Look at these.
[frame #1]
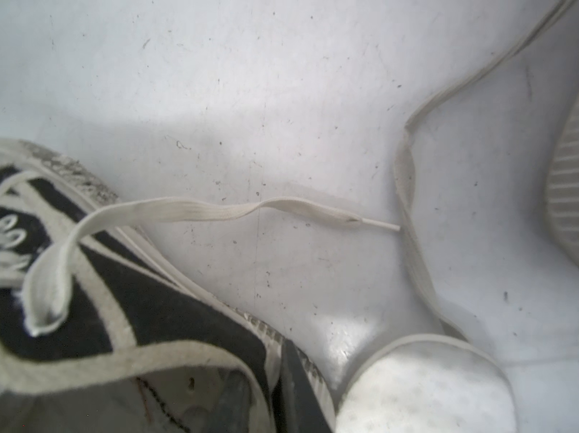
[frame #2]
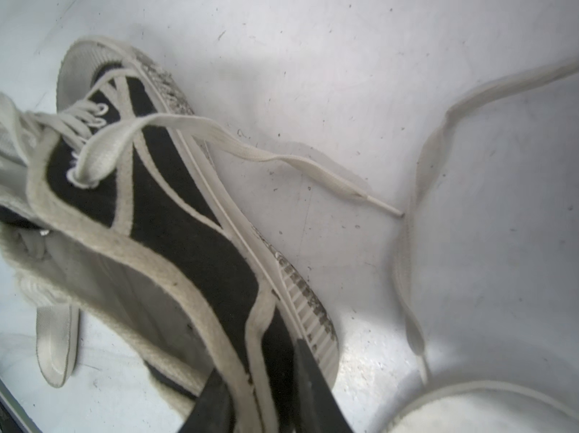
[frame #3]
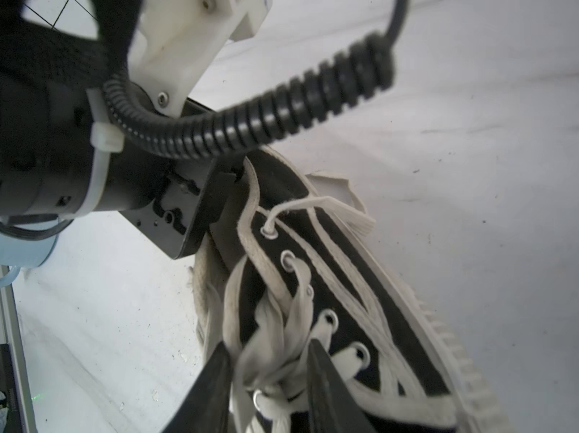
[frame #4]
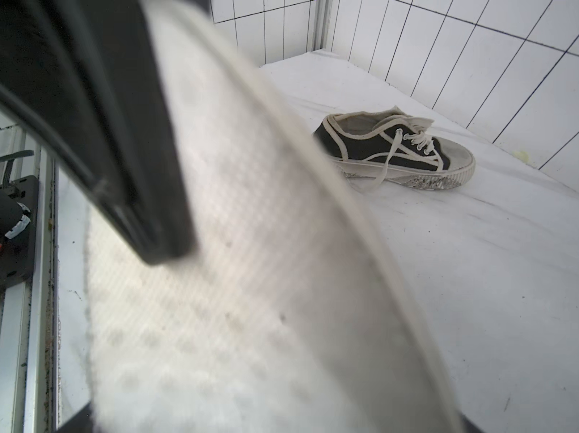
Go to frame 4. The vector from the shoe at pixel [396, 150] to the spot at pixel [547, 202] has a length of 25.3 cm.
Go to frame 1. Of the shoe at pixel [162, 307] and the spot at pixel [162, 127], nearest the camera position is the shoe at pixel [162, 307].
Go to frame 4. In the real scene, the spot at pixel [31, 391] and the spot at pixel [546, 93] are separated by 74.0 cm, point to point.
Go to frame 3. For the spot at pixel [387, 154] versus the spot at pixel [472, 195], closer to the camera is the spot at pixel [472, 195].
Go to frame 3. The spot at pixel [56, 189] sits 7.2 cm from the camera.
